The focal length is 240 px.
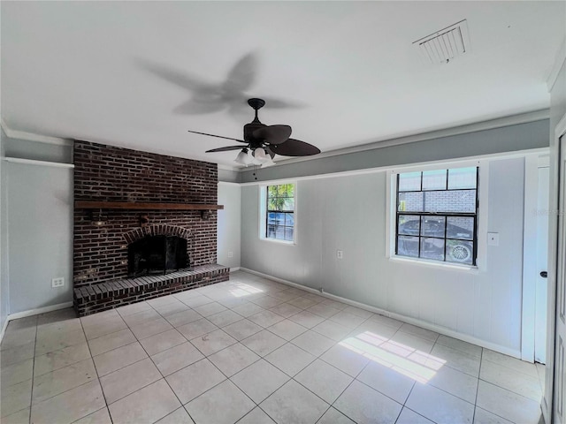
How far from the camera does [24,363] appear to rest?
90.2 inches

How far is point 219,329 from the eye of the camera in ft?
9.84

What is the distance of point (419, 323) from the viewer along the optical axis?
3.14 meters

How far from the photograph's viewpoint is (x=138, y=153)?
166 inches

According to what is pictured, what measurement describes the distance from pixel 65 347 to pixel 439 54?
4269mm

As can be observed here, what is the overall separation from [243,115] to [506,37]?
2.08 metres

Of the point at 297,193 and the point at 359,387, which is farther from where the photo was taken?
the point at 297,193

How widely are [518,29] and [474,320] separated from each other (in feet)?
9.18

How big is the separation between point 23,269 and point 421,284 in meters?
5.34

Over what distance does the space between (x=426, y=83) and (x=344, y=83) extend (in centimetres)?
65

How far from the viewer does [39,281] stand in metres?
3.40

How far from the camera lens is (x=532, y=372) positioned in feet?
7.50

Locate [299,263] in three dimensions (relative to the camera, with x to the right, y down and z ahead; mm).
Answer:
(311, 984, 4590)

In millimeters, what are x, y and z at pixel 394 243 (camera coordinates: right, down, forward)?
(1588, 446, 3424)

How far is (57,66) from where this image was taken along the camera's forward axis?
1726 millimetres

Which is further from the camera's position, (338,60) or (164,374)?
(164,374)

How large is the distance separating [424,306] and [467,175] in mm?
1704

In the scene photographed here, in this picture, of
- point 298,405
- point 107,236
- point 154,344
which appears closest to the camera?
point 298,405

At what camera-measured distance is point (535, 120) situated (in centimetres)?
241

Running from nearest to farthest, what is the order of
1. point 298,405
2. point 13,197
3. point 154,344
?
point 298,405 → point 154,344 → point 13,197

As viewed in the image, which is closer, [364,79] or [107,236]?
[364,79]

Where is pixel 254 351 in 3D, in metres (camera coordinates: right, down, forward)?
(-0.31, 1.48, 2.57)

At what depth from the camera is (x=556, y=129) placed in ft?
5.40
